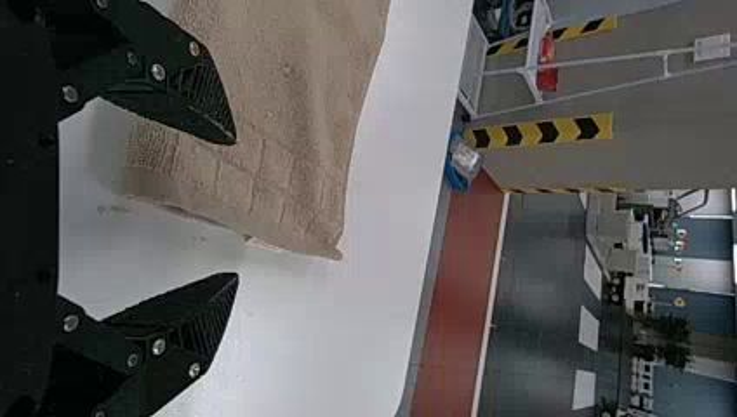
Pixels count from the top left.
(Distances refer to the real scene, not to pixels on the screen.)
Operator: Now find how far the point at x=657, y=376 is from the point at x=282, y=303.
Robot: 48.7 ft
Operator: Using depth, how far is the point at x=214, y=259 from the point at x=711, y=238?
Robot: 46.0 ft
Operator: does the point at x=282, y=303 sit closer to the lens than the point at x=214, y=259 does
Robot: No
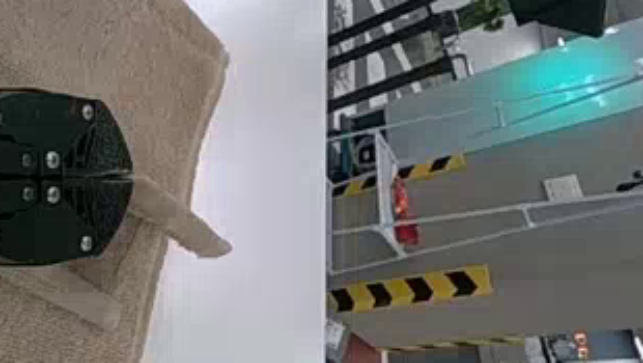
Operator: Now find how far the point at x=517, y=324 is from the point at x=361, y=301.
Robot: 2.6 ft
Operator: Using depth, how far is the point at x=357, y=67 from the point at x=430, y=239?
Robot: 7.7 ft
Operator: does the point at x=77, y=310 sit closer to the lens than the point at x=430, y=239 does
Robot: Yes
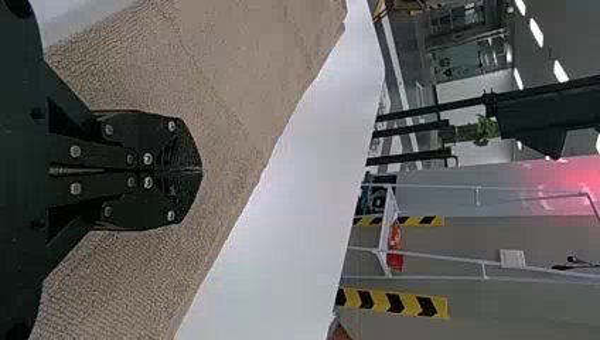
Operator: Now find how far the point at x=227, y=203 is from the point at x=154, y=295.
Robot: 0.3 ft
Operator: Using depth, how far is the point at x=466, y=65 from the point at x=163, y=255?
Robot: 28.0 ft
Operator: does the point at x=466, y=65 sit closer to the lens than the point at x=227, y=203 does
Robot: No
